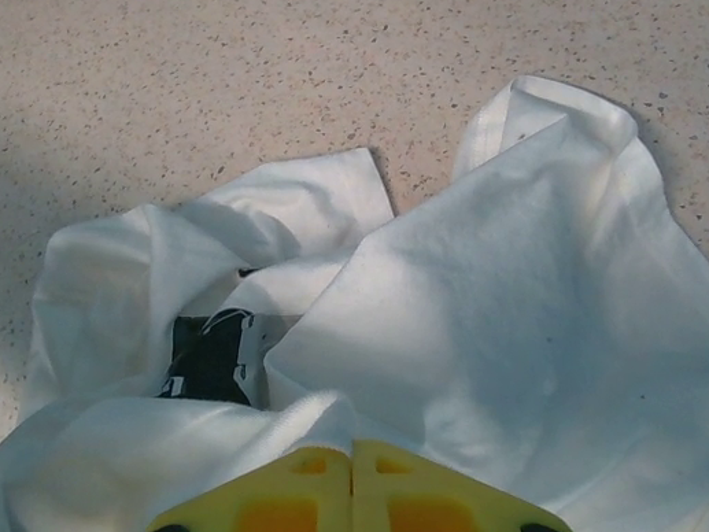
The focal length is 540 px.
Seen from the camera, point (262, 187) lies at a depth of 0.310 m.
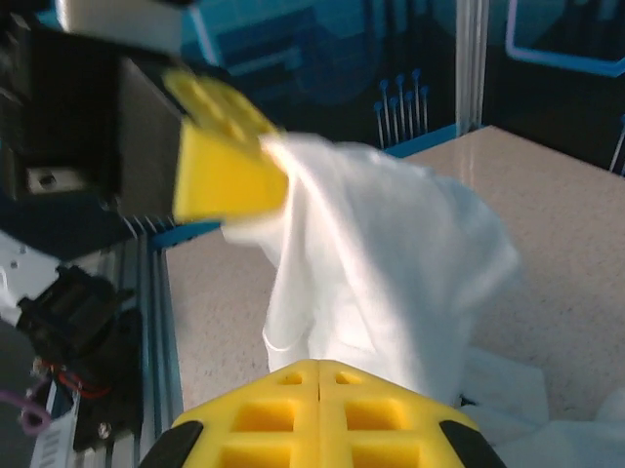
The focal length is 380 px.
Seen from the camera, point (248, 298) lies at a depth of 0.537 m.
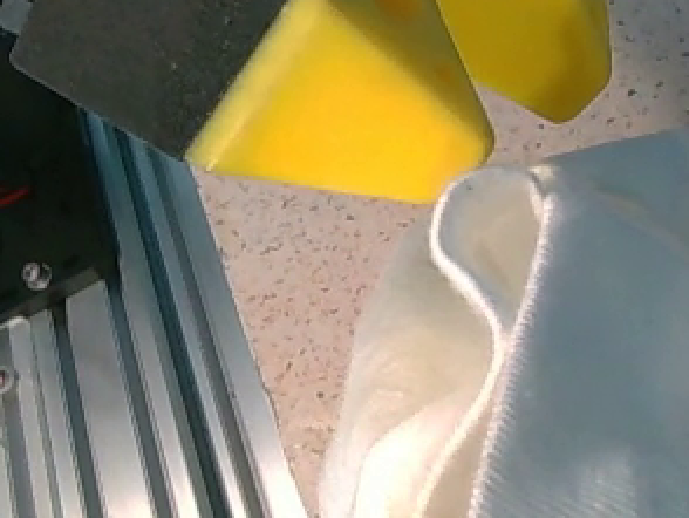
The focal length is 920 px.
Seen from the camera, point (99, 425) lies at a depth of 0.396 m.
